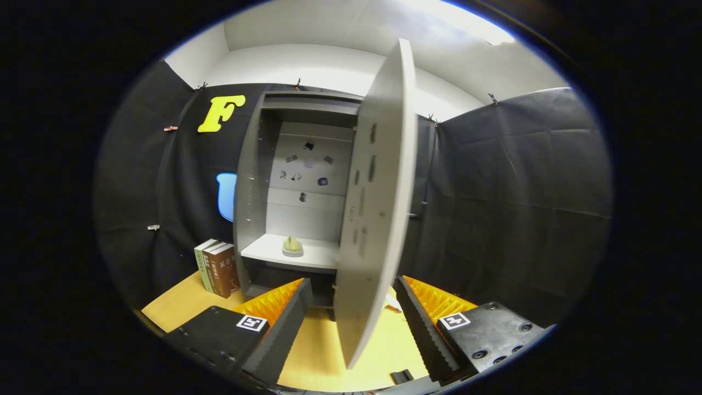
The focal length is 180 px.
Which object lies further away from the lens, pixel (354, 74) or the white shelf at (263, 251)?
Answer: Pixel (354, 74) is the farther one.
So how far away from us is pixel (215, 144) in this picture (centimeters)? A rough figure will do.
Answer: It's roughly 79 centimetres from the lens.
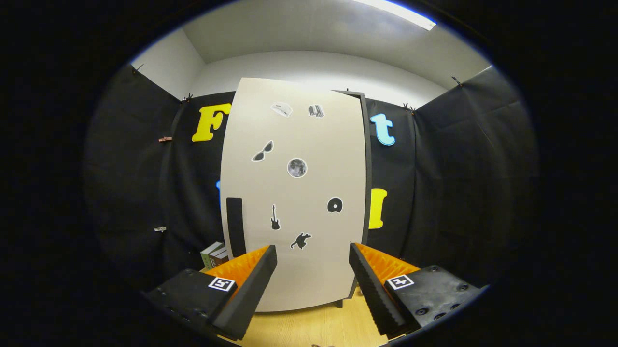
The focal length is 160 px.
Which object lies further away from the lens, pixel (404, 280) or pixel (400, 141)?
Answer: Pixel (400, 141) is the farther one.
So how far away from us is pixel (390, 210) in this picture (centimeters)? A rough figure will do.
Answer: It's roughly 105 centimetres from the lens.
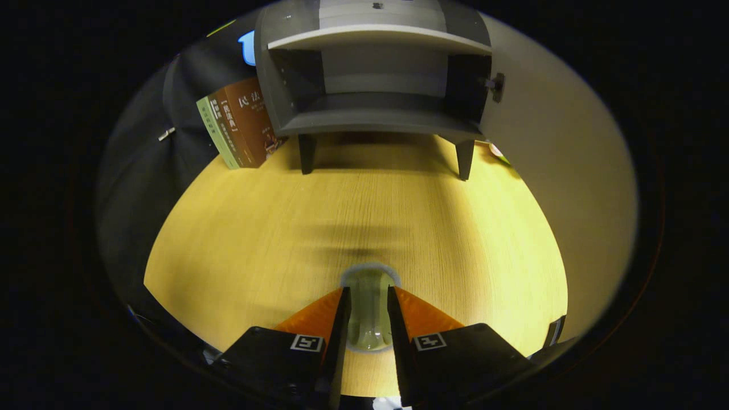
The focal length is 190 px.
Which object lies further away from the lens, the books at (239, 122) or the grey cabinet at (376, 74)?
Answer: The grey cabinet is the farther one.
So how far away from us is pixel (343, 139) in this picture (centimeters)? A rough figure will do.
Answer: It's roughly 43 centimetres from the lens.
